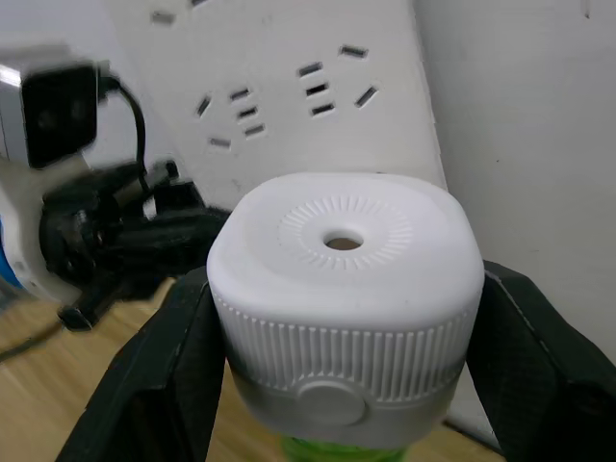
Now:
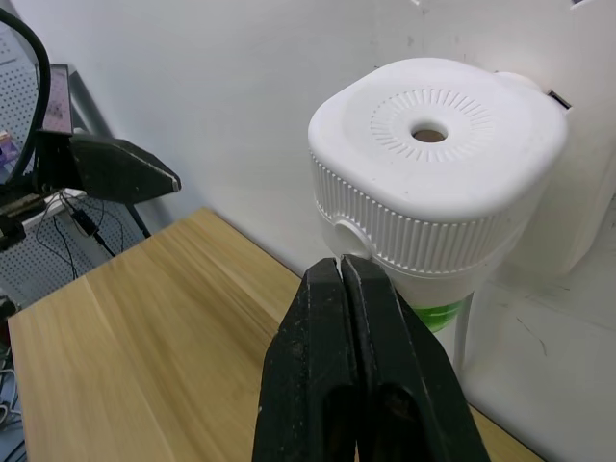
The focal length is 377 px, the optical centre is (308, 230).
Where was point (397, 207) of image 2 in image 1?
moved
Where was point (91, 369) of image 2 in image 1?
out of view
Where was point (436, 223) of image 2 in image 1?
moved
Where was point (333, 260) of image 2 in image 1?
on the gripper
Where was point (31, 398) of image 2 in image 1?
out of view
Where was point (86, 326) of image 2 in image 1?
out of view
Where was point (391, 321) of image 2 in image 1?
on the gripper
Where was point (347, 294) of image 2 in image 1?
on the gripper
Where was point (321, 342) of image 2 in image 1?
on the gripper
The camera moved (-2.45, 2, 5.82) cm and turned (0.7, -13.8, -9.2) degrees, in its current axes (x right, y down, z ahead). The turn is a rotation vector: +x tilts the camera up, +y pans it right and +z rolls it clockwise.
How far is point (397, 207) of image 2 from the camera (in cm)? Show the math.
In image 1: it moved, so can't triangulate
Depth ~ 8.1 cm
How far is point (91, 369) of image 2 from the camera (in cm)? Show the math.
In image 1: out of view, so can't triangulate
Depth ~ 38.8 cm
